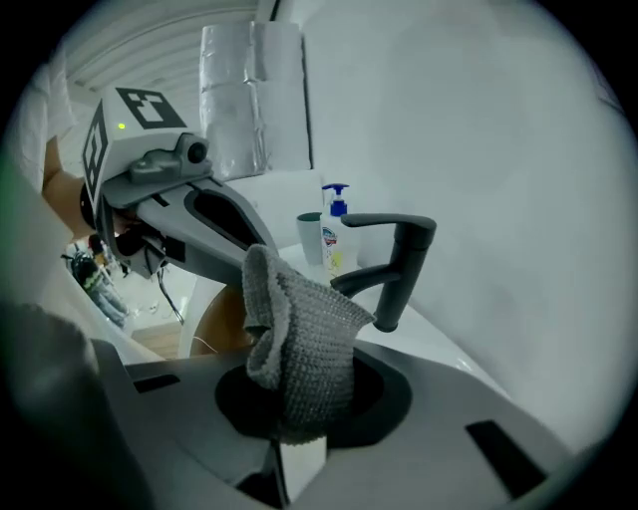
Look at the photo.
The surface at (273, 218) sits 48.6 cm from the camera.
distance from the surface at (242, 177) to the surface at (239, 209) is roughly 40.4 cm
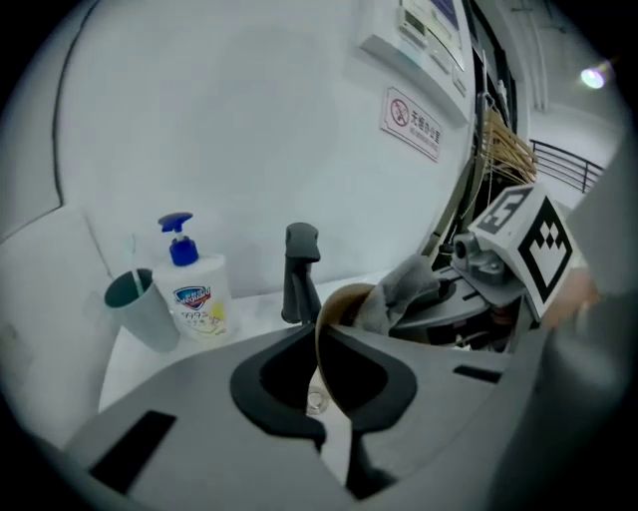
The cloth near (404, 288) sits 10.7 cm from the camera.
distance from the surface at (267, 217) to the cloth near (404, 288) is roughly 24.5 cm
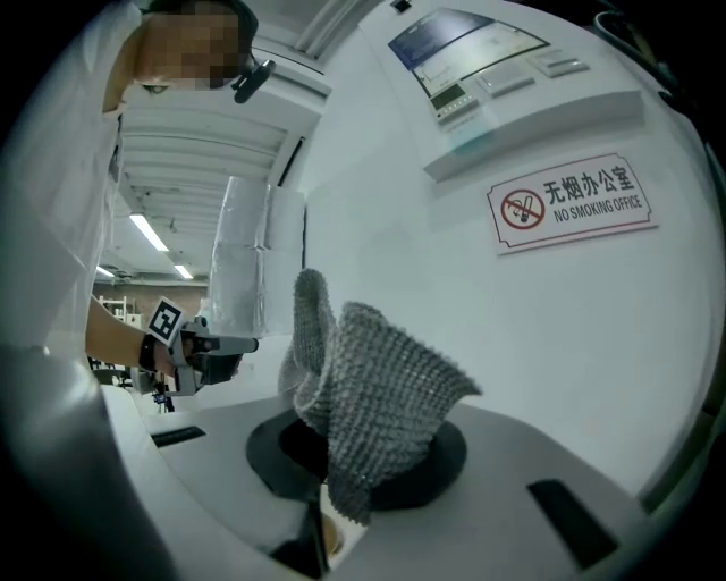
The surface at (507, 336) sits 19.9 cm from the camera.
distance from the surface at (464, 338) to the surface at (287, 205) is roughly 84.7 cm
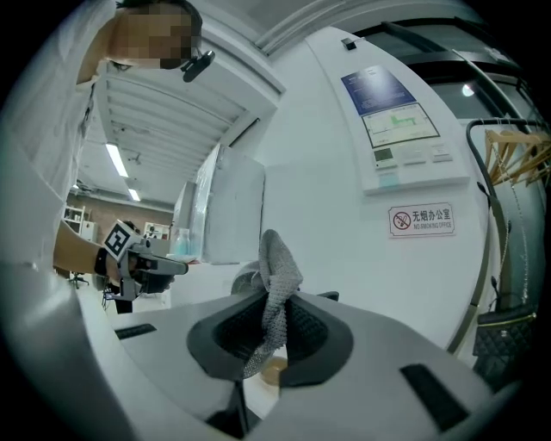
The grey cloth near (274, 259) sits 10.8 cm from the camera.
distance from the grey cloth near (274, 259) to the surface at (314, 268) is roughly 51.6 cm
